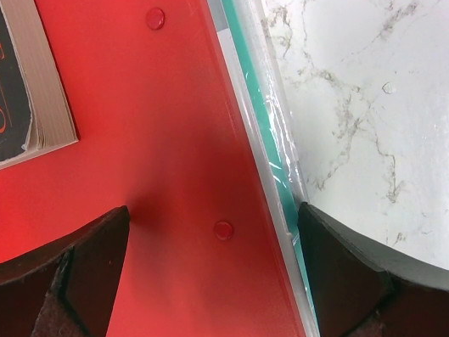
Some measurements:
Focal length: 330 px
### If the image were wrongly displayed as its mirror image, which way would one look from the red plastic folder located at [204, 305] to find the book located at [4, 111], right or left?
right

### Sweeping a sheet leftward across the whole view, which ends up covered first: the red plastic folder located at [204, 305] or the book located at [4, 111]?
the red plastic folder

